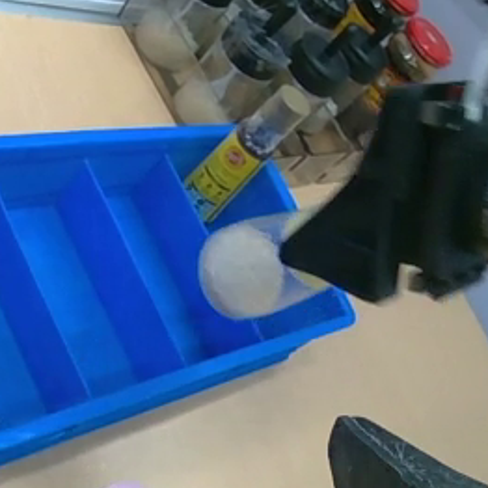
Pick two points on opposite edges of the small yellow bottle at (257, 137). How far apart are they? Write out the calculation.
True span ≈ 12.6 cm
Opposite edges: (194, 204), (300, 94)
Span in the image = √((300 − 194)² + (204 − 94)²) = 153 px
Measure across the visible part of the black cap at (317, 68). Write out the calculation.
True span ≈ 5.6 cm
Opposite edges: (316, 35), (319, 95)
Span in the image = √((319 − 316)² + (95 − 35)²) = 60 px
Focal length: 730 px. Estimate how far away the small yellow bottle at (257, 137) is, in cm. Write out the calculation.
Depth = focal length × true span ÷ span in the image = 730 × 12.6 ÷ 153 = 60.1 cm
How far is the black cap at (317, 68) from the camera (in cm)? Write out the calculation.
Depth = focal length × true span ÷ span in the image = 730 × 5.6 ÷ 60 = 68.1 cm
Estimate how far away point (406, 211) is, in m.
0.344
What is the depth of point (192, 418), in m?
0.574
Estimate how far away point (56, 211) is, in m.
0.583
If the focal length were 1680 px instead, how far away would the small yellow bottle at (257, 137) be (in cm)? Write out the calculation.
Depth = focal length × true span ÷ span in the image = 1680 × 12.6 ÷ 153 = 138.4 cm
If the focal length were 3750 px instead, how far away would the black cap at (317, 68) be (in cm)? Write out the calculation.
Depth = focal length × true span ÷ span in the image = 3750 × 5.6 ÷ 60 = 350.0 cm
